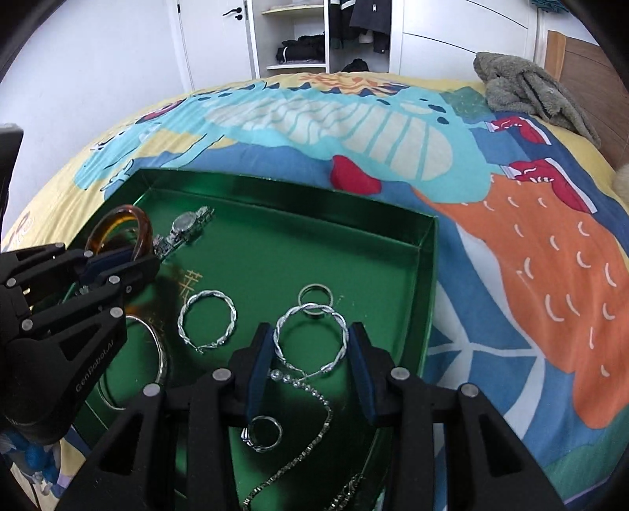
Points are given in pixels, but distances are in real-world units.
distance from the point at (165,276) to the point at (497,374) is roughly 0.218 meters
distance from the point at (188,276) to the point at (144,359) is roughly 0.067 meters
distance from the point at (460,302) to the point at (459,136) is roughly 0.304 meters
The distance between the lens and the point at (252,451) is 0.092 meters.
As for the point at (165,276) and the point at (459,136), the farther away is the point at (459,136).
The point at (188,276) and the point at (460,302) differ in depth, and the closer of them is the point at (460,302).
